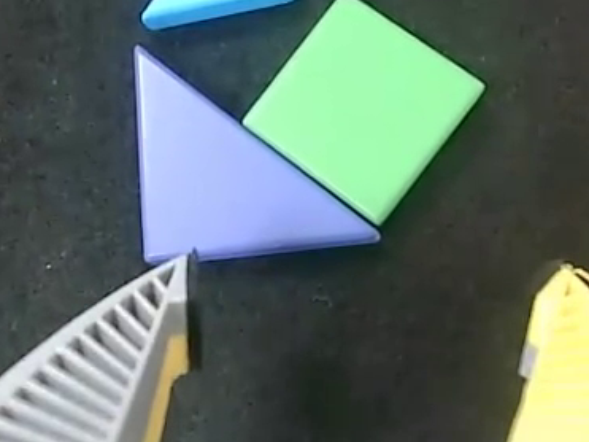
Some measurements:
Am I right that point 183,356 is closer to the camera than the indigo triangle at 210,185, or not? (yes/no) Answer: yes
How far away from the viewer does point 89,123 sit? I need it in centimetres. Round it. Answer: 16 cm, roughly.
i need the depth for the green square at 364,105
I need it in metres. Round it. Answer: It's 0.14 m away.
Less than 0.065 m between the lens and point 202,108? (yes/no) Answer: no
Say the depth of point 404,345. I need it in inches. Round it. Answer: About 6 in from the camera.
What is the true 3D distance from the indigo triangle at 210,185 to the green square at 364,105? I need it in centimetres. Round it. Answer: Approximately 3 cm.
